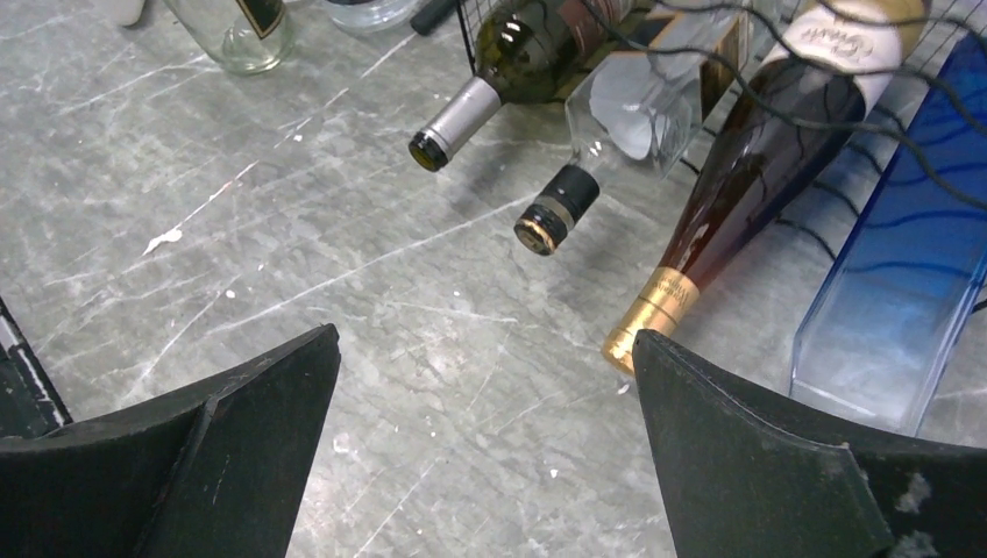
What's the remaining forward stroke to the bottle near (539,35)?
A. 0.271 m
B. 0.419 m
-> A. 0.271 m
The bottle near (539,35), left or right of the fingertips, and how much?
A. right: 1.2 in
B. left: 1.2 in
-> A. right: 1.2 in
